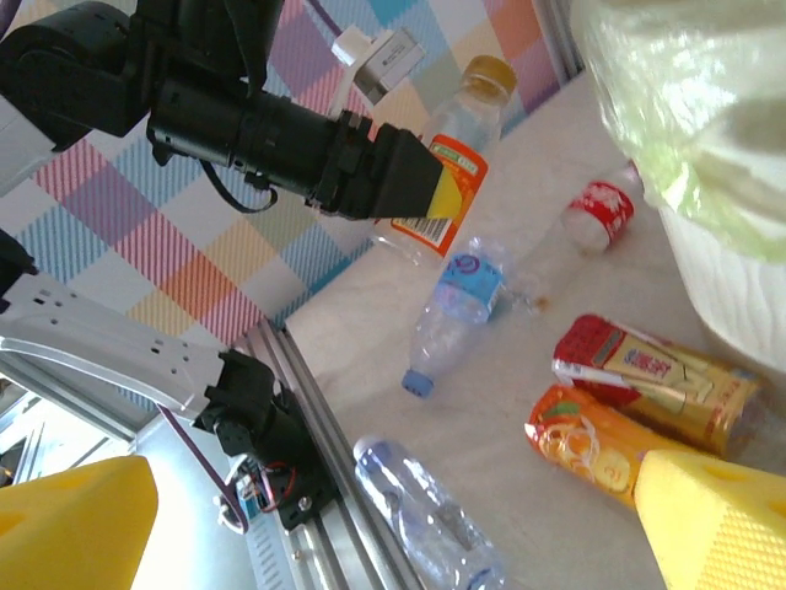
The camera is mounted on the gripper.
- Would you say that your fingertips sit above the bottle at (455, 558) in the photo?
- yep
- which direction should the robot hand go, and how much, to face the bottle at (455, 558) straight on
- 4.7 centimeters right, then 25.6 centimeters down
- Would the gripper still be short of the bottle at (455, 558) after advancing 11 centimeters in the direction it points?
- yep
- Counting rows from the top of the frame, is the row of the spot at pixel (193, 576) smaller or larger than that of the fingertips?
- larger
